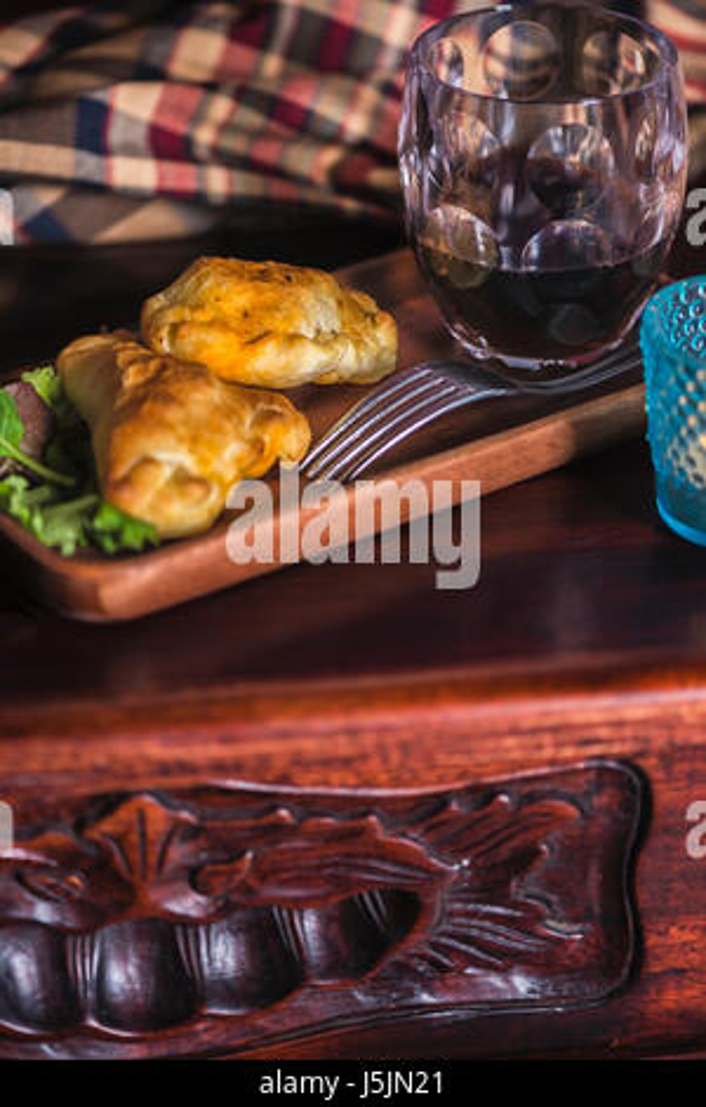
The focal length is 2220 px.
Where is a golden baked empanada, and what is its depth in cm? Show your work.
Position in the image: (271, 326)
Edges: (144, 307), (396, 342)
Span in the image = √((396 − 144)² + (342 − 307)²) = 254 px
Actual span ≈ 8.1 cm
Distance = focal length × actual span / span in the image = 2220 × 8.1 / 254 = 70.8 cm
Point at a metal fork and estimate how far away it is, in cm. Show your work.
Position in the image: (434, 403)
Edges: (304, 458), (636, 342)
Span in the image = √((636 − 304)² + (458 − 342)²) = 352 px
Actual span ≈ 11.4 cm
Distance = focal length × actual span / span in the image = 2220 × 11.4 / 352 = 71.9 cm
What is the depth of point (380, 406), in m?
0.72
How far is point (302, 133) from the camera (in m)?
0.94
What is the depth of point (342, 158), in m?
0.93
